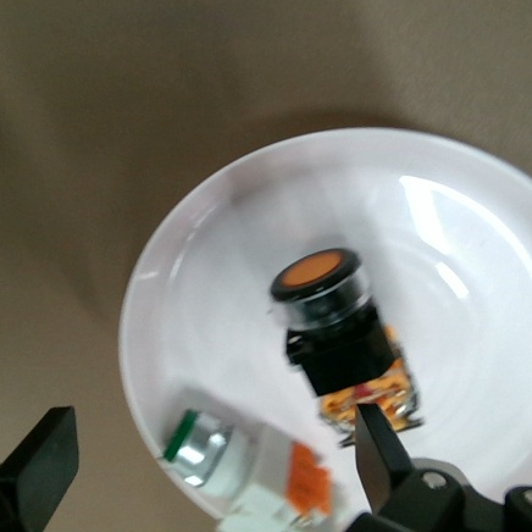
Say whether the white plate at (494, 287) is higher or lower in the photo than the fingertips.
Higher

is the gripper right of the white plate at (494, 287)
No

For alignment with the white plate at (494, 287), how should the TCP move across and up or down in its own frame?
104 millimeters to the right, then 41 millimeters up

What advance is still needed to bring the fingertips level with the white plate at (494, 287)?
16 millimeters

